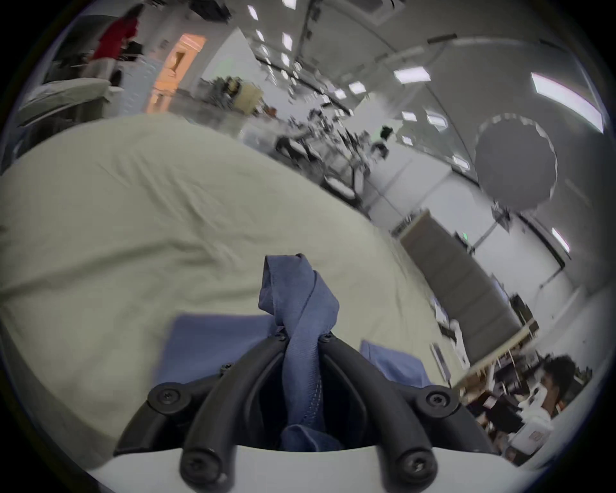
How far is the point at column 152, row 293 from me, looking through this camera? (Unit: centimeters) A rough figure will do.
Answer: about 17 centimeters
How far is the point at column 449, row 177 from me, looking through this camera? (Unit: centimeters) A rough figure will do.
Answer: about 688 centimeters
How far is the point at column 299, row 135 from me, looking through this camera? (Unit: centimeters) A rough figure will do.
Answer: about 341 centimeters
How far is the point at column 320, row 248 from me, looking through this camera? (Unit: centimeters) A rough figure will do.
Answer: about 52 centimeters
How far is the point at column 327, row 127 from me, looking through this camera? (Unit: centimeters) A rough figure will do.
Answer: about 352 centimeters
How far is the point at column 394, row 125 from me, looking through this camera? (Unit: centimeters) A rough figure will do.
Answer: about 299 centimeters
